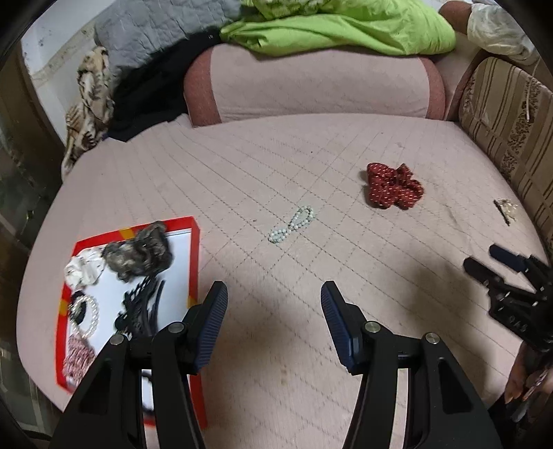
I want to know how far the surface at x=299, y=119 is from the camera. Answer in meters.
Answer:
Around 0.459 m.
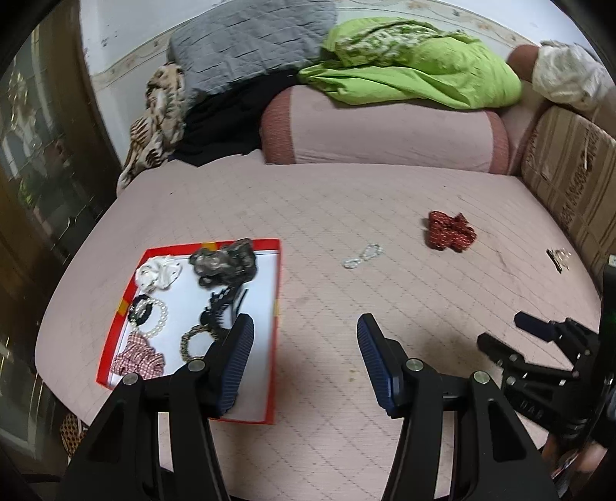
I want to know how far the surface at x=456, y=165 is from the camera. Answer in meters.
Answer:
Around 0.574 m.
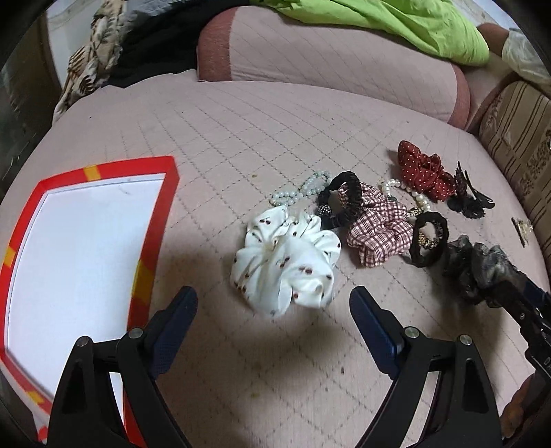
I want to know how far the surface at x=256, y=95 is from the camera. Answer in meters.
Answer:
Around 0.331 m.
